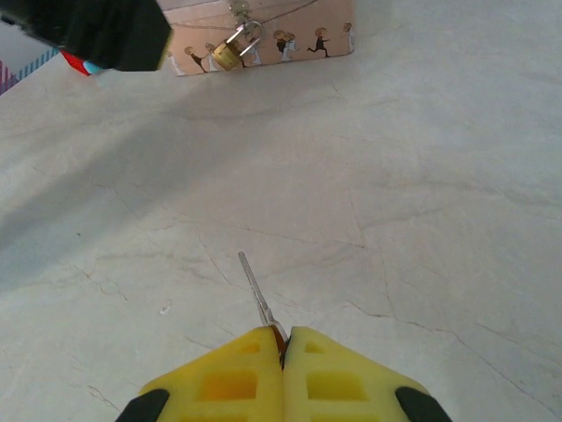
Prompt: What's the camera's distance to the key seen at [258, 295]?
1. 10.6 in 2. 5.4 in 3. 2.7 in 4. 21.0 in
Response: 1

Prompt: Depth of the point at [126, 85] from the viewer?
1. 12.6 in 2. 5.1 in 3. 8.1 in 4. 19.8 in
Response: 4

Prompt: Checking: how far is the point at [473, 41] from my camera right now?
1. 15.7 in 2. 10.5 in
Response: 1

